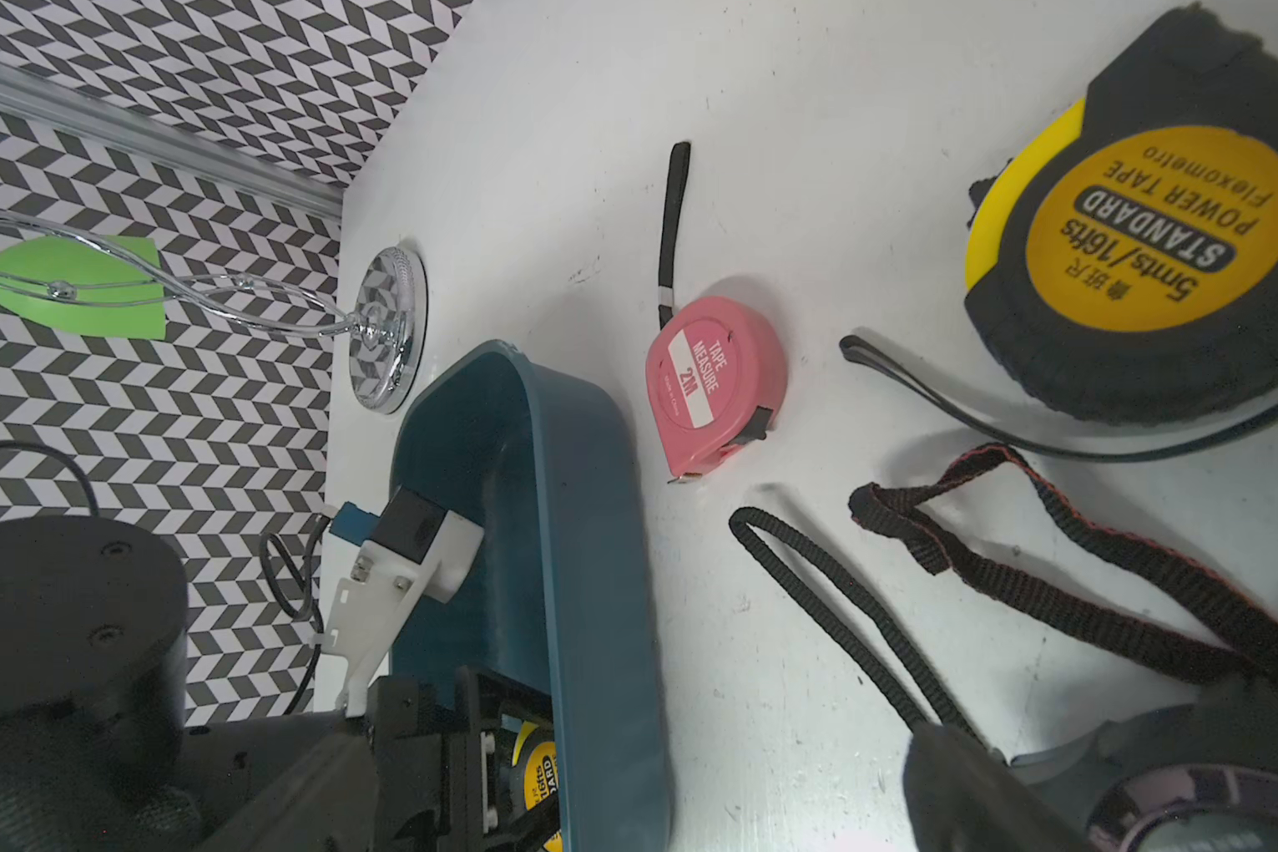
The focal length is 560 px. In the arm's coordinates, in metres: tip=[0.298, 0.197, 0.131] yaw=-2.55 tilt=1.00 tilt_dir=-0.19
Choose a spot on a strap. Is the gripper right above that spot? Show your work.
Strap: pixel (1242, 632)
Going straight down, the gripper lands at: (888, 653)
Gap right in the picture ≈ 0.075 m
Gap up in the picture ≈ 0.016 m
Picture right, in the arm's axes = (cos(yaw), sin(yaw)) = (cos(-2.55), sin(-2.55)) = (-0.830, -0.558)
Picture up, in the arm's axes = (-sin(yaw), cos(yaw)) = (0.558, -0.830)
Move = gap right × picture right + gap up × picture up = 0.075 × (-0.830, -0.558) + 0.016 × (0.558, -0.830) = (-0.053, -0.055) m
New position = tip + move = (0.298, 0.197) + (-0.053, -0.055) = (0.245, 0.142) m
Length of the move = √((-0.053)² + (-0.055)²) = 0.076 m
Lined up (within 0.02 m)? 0.076 ≥ 0.02, so no
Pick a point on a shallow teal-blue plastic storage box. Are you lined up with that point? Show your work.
Shallow teal-blue plastic storage box: pixel (513, 448)
Going straight down, the gripper lands at: (888, 653)
Gap right in the picture ≈ -0.211 m
Gap up in the picture ≈ 0.080 m
Picture right, in the arm's axes = (cos(yaw), sin(yaw)) = (cos(-2.55), sin(-2.55)) = (-0.830, -0.558)
Picture up, in the arm's axes = (-sin(yaw), cos(yaw)) = (0.558, -0.830)
Move = gap right × picture right + gap up × picture up = -0.211 × (-0.830, -0.558) + 0.080 × (0.558, -0.830) = (0.220, 0.051) m
New position = tip + move = (0.298, 0.197) + (0.220, 0.051) = (0.518, 0.248) m
Length of the move = √(0.220² + 0.051²) = 0.226 m
Lined up (within 0.02 m)? 0.226 ≥ 0.02, so no
